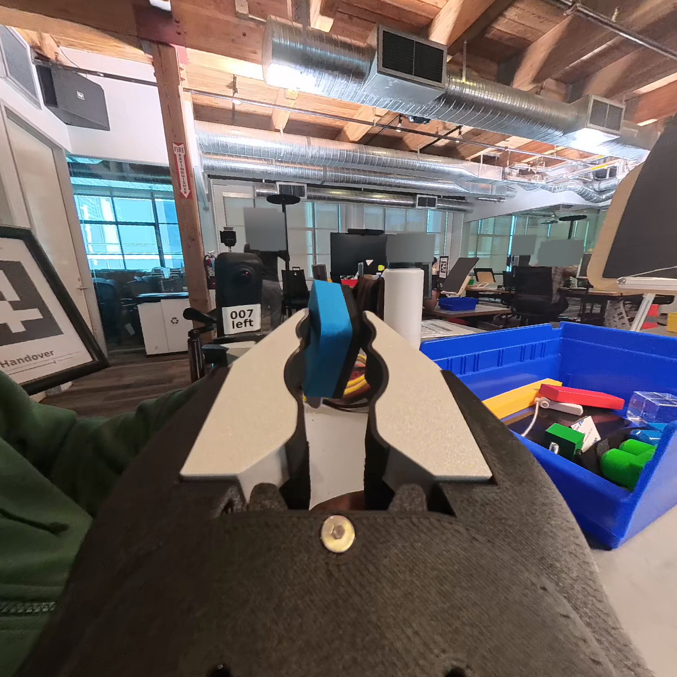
the blue block eraser located at (327,348) vs the white bottle located at (403,304) farther: white bottle
pixel (61,459) depth from viewpoint (cm): 30.2
camera range to pixel (474,455) (cm): 6.9
estimated depth of pixel (101,48) (cm): 278.6
distance camera to pixel (64,152) (cm): 318.0
measured distance pixel (474,455) to pixel (618,326) (cm): 473.0
